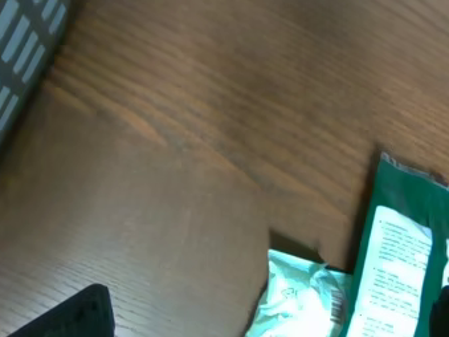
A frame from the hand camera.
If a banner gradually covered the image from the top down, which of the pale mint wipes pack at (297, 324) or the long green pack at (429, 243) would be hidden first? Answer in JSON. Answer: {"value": "the long green pack"}
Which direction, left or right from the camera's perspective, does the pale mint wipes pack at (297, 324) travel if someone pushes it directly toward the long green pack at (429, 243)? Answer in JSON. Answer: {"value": "right"}
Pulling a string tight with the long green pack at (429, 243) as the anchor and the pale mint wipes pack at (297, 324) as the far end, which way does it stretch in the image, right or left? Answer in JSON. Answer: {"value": "left"}
